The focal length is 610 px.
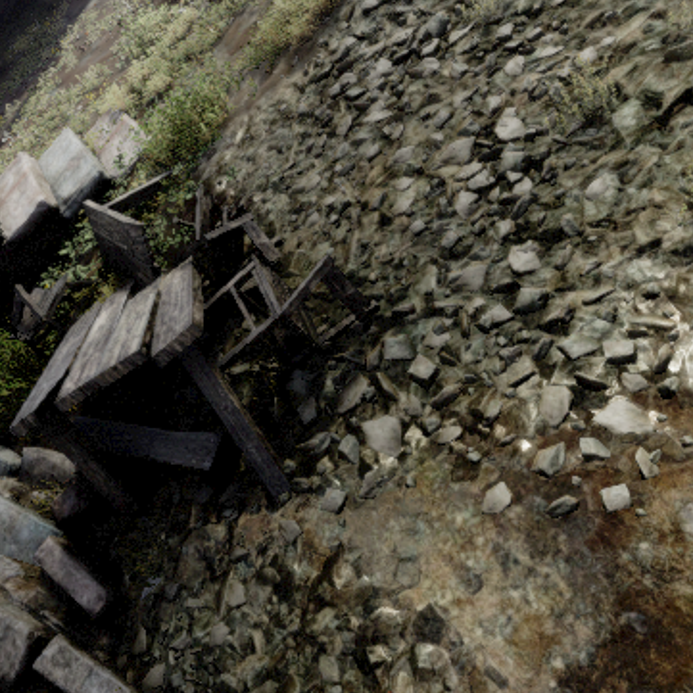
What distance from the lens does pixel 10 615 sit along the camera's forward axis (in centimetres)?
403

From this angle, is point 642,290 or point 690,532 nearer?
point 690,532

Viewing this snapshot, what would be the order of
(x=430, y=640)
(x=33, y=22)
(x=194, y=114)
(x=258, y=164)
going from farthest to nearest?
(x=33, y=22)
(x=194, y=114)
(x=258, y=164)
(x=430, y=640)

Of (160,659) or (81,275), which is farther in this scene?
(81,275)

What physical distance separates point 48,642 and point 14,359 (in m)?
3.44

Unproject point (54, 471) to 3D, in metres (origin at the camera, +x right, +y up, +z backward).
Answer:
(-2.65, -1.13, -5.31)

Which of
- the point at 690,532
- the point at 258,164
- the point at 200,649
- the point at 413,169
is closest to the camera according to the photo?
the point at 690,532

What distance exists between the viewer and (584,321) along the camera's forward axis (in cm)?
338

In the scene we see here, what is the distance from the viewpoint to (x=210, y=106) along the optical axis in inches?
276

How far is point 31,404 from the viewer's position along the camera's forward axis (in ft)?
13.4

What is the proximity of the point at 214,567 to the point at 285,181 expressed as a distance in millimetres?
3422

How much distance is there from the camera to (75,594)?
13.6 ft

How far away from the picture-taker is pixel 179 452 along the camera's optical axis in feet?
13.9

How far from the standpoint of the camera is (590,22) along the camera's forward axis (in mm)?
4483

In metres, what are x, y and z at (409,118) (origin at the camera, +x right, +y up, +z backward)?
(0.49, 1.82, -5.07)

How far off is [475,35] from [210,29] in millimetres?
4767

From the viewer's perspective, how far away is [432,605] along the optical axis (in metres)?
3.04

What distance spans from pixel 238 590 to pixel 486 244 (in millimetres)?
2649

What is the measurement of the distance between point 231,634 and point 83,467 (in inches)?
63.1

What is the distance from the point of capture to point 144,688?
3.67m

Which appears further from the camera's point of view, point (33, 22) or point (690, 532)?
point (33, 22)

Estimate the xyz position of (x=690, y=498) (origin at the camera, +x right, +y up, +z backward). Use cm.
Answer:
(145, -65, -271)

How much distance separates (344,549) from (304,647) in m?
0.56
